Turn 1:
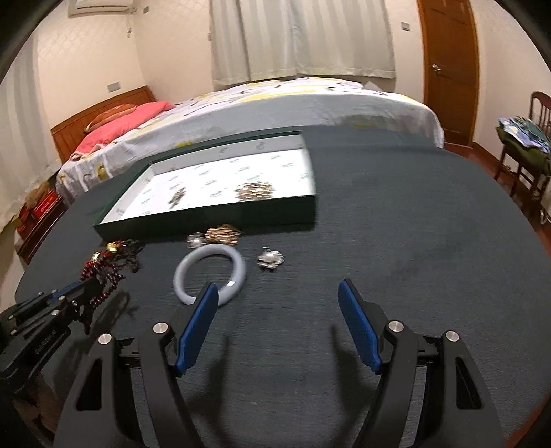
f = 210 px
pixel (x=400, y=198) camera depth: 23 centimetres.
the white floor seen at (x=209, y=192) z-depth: 29 centimetres.
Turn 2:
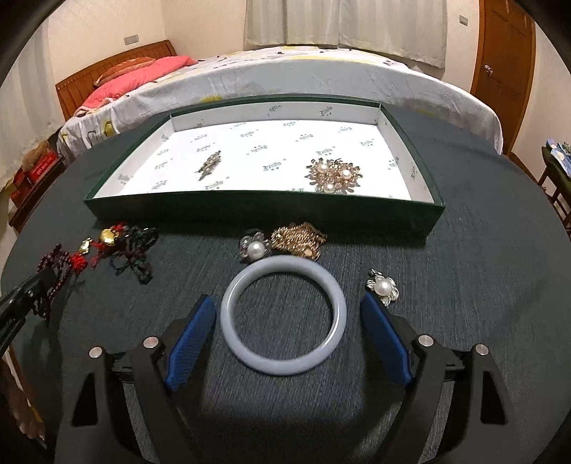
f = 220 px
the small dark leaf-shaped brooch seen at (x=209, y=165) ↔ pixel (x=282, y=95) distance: 35 centimetres.
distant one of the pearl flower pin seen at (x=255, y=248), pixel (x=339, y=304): The pearl flower pin seen at (x=255, y=248).
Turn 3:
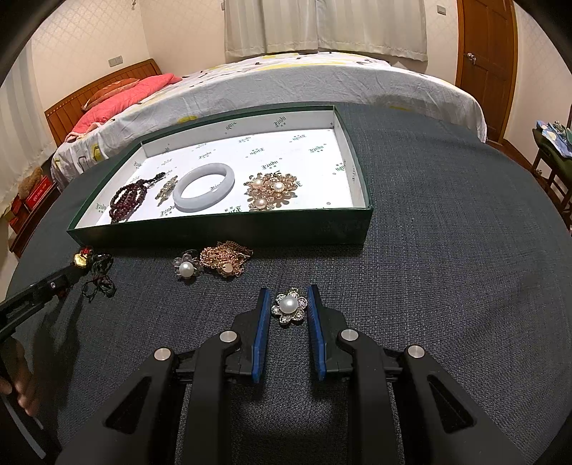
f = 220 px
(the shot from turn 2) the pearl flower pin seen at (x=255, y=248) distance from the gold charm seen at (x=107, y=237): 14 centimetres.
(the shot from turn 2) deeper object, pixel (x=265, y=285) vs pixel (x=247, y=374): Pixel (x=265, y=285).
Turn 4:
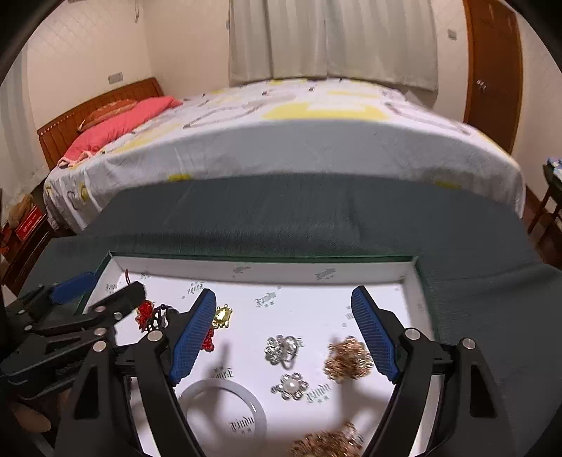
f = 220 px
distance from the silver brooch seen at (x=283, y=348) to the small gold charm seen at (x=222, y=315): 6 centimetres.
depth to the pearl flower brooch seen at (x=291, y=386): 13 centimetres.
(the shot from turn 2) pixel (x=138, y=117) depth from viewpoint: 55 centimetres.
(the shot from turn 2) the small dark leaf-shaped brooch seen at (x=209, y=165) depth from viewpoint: 21 centimetres.
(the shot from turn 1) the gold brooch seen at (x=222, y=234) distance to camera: 21 centimetres.
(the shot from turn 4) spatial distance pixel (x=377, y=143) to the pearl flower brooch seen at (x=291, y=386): 37 centimetres.
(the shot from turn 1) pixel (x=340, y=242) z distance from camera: 19 centimetres.
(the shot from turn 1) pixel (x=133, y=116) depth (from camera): 110 centimetres.
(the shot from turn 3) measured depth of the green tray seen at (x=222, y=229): 14 centimetres.
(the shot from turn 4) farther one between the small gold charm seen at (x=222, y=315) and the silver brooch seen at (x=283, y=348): The small gold charm.
